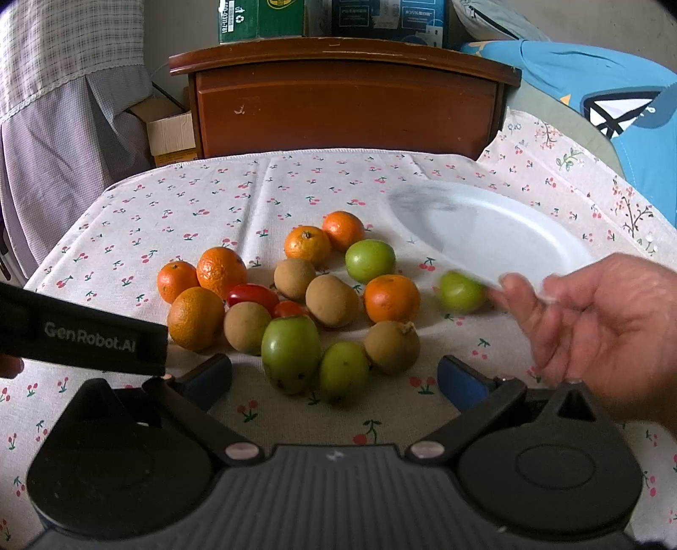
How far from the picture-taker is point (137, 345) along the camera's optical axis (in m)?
0.10

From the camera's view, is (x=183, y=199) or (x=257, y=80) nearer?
(x=183, y=199)

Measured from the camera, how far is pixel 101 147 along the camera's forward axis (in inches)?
16.50

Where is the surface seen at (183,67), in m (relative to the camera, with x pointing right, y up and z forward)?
(-0.202, 0.291, 0.312)

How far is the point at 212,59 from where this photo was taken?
31.1 centimetres

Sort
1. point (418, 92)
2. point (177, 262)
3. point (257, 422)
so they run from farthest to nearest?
point (418, 92) > point (177, 262) > point (257, 422)

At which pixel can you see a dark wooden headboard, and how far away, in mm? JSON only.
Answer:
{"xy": [347, 97], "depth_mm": 374}

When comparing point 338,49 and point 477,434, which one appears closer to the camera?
point 477,434

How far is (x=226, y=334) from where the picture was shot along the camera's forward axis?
153 mm

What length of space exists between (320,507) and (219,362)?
9.3 cm

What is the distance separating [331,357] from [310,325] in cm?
1.8

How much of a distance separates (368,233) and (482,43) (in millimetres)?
500

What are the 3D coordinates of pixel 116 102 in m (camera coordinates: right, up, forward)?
(-0.409, 0.341, 0.412)

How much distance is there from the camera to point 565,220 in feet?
0.94

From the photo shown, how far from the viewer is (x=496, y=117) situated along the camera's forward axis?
392 millimetres

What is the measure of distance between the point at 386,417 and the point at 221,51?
433mm

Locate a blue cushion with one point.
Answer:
(613,105)

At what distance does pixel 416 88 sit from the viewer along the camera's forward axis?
0.37 metres

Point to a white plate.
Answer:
(495, 233)

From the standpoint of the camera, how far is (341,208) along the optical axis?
0.29 m
